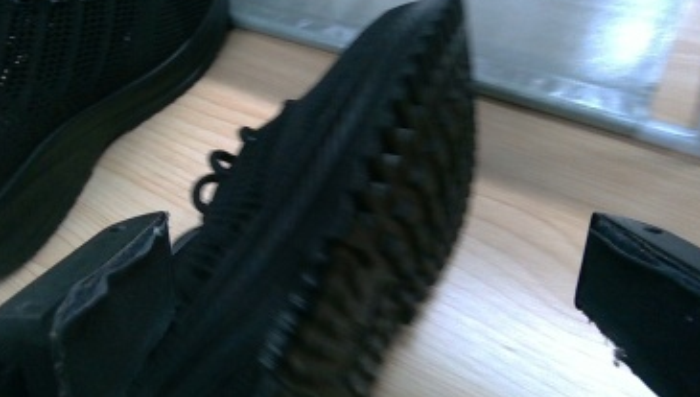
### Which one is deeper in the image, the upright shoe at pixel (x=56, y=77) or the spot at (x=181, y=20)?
spot at (x=181, y=20)

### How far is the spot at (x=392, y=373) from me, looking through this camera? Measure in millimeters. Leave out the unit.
177

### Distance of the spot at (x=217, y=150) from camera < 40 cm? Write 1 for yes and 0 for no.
1

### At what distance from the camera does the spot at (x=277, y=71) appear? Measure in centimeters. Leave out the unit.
28.9

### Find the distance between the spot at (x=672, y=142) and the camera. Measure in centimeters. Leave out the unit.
21.5

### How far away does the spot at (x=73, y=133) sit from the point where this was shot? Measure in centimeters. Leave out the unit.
23.9

